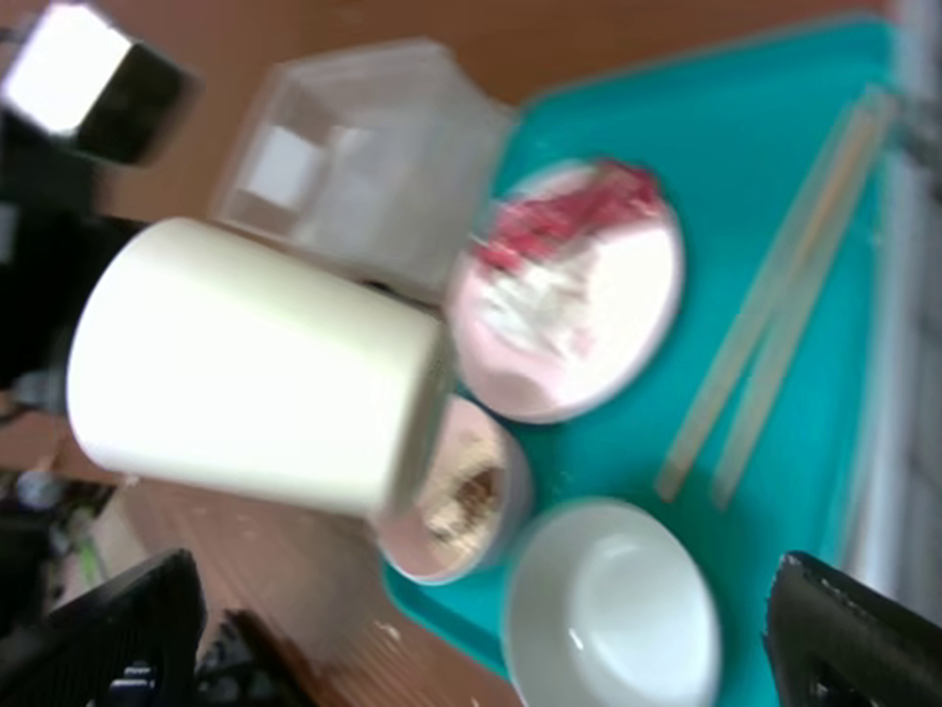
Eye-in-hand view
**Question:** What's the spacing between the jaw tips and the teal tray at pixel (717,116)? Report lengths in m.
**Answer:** Around 0.400 meters to the teal tray at pixel (717,116).

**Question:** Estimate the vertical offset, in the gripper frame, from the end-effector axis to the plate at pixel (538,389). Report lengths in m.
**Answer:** For the arm to point straight at the plate at pixel (538,389), its up/down shift in the gripper's frame is 0.132 meters down.

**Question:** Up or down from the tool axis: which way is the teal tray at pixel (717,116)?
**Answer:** In the gripper frame, pointing straight at the teal tray at pixel (717,116) requires the gripper to move up.

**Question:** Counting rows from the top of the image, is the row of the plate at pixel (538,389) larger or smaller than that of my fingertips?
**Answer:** The row number is smaller for the plate at pixel (538,389).

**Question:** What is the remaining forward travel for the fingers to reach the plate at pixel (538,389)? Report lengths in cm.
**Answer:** I'd say 31.1 centimeters.

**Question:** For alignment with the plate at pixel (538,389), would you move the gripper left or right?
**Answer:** Should be right.

